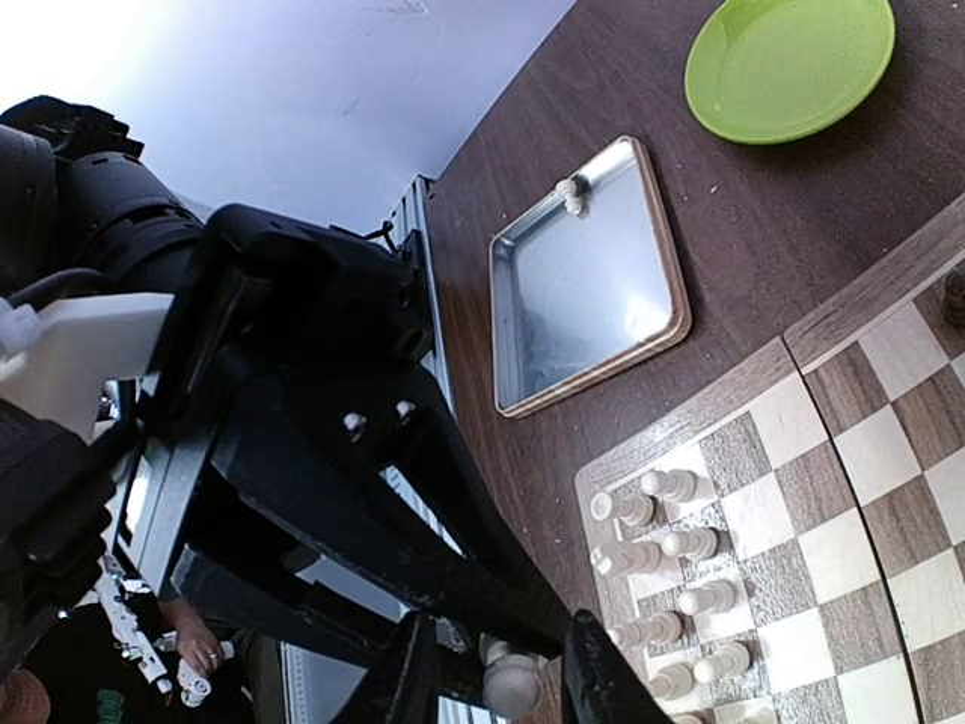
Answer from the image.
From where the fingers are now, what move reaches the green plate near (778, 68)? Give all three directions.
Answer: 18cm to the right; 15cm up; 24cm forward.
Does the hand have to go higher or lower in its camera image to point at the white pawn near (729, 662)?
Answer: Down.
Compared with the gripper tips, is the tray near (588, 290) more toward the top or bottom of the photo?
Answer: Top.
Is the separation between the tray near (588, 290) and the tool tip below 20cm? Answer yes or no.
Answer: No.
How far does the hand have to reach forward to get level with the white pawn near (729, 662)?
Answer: 4cm.
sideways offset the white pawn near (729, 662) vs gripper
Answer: 9cm to the right.
